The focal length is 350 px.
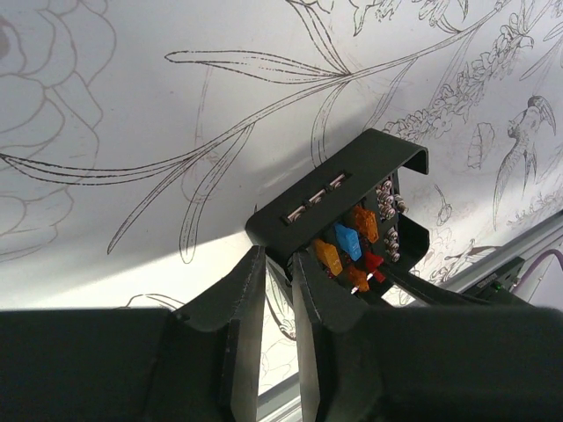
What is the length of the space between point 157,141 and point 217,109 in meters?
0.025

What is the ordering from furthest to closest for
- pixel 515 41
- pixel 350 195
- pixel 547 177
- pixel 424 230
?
1. pixel 547 177
2. pixel 515 41
3. pixel 424 230
4. pixel 350 195

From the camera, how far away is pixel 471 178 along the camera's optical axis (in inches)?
11.01

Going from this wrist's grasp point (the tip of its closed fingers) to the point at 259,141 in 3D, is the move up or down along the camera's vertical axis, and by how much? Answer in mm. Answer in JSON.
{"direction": "up", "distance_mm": 47}

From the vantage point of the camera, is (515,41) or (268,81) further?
(515,41)

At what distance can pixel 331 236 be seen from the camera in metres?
0.161

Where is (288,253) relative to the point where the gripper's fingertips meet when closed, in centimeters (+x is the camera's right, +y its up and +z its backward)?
(0.9, 0.1, 1.0)

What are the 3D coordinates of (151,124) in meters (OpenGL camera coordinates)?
(-0.044, 0.030, -0.115)

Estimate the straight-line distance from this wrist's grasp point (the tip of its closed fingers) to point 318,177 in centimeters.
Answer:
4.4

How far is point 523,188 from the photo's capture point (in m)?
0.369

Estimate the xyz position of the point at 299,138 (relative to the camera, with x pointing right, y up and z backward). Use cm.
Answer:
(0.8, 3.3, -15.5)

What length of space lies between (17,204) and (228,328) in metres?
0.085

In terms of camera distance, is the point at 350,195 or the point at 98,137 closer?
the point at 98,137

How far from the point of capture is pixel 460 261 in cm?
35.7

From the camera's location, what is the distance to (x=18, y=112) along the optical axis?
0.306ft

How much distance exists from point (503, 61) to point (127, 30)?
0.771 feet

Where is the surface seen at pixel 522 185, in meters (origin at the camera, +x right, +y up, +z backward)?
(0.253, 0.029, -0.359)

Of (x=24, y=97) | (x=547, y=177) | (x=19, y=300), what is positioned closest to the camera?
(x=24, y=97)

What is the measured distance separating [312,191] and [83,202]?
0.300 ft

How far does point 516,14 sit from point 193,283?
246mm

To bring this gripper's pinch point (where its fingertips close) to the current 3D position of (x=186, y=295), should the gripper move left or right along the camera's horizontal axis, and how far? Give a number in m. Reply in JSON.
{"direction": "left", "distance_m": 0.038}

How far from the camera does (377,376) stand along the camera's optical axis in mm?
30

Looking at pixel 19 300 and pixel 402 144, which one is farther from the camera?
pixel 402 144

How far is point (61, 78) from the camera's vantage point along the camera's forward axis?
0.313 ft

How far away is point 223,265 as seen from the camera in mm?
164

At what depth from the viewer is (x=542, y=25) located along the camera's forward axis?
0.765ft
